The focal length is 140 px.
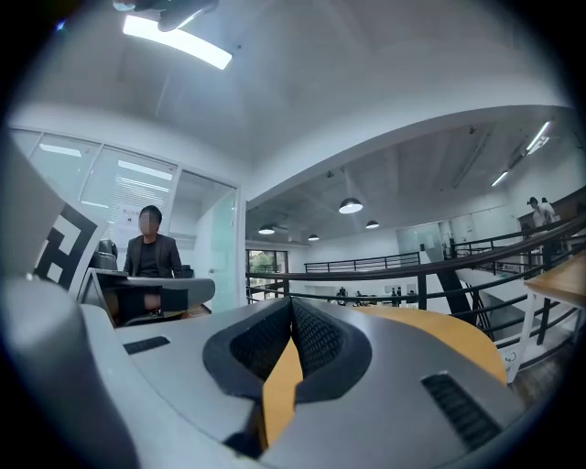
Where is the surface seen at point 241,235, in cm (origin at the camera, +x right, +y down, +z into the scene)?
(-76.2, 5.4, 196.2)

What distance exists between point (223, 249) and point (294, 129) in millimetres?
2112

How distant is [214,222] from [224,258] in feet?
2.77

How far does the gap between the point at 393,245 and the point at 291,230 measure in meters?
4.31

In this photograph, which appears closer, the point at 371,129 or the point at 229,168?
the point at 371,129

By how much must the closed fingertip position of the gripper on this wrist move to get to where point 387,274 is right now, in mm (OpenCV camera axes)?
(712, 262, 789)

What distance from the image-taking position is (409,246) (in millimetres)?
4720

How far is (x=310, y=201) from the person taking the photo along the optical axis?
194.11 inches

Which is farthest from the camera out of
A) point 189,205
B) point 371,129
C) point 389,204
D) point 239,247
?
point 389,204

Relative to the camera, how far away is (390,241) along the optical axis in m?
5.17

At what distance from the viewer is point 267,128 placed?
7.387ft

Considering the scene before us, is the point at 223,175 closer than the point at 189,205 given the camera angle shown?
Yes

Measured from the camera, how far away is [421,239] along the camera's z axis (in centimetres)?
445.5

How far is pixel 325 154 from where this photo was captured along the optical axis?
1.33 metres

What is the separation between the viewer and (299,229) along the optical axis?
18.043ft

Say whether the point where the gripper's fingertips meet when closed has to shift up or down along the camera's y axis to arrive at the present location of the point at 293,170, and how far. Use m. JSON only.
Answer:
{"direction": "up", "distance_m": 0.799}

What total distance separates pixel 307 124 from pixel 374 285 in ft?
20.43

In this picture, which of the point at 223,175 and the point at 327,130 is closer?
the point at 327,130

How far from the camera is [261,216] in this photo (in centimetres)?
566.9

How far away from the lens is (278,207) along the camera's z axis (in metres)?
5.32

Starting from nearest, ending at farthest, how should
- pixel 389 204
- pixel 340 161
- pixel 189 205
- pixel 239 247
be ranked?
1. pixel 340 161
2. pixel 239 247
3. pixel 189 205
4. pixel 389 204

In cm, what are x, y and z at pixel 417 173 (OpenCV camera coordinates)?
(392.6, -184.7, 329.7)

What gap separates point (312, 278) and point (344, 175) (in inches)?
130.71

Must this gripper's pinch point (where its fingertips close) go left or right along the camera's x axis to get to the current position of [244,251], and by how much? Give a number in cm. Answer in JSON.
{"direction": "left", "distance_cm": 71.0}

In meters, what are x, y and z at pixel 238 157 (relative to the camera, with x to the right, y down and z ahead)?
(-0.957, -1.315, 2.166)

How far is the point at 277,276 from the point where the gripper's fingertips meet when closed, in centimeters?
159.1

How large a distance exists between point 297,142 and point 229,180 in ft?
3.77
